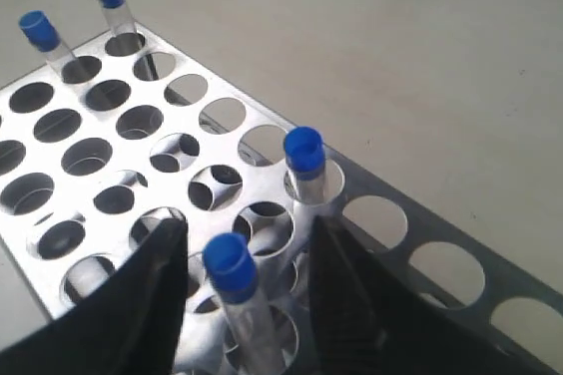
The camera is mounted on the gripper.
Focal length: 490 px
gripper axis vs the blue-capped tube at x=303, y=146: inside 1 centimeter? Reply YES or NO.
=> NO
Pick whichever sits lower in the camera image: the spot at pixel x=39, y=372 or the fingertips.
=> The spot at pixel x=39, y=372.
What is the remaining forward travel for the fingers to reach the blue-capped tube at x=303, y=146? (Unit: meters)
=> 0.032 meters forward.
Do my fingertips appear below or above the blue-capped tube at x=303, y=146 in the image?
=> Below.
